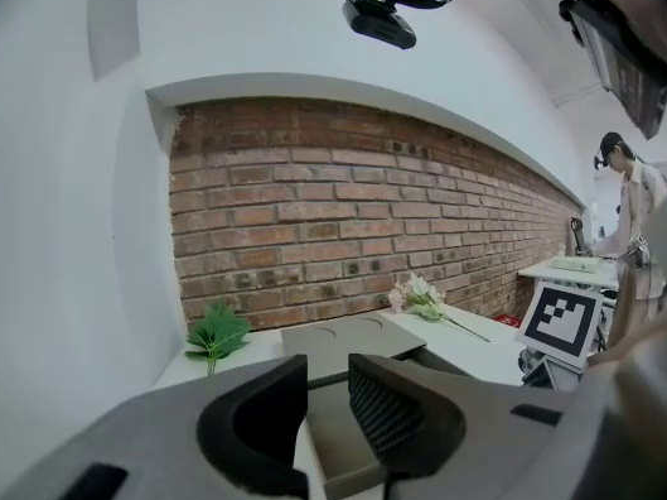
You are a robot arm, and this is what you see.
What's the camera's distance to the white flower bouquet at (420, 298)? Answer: Somewhere near 51.6 centimetres.
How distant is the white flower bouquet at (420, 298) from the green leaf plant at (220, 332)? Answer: Approximately 52.9 centimetres.
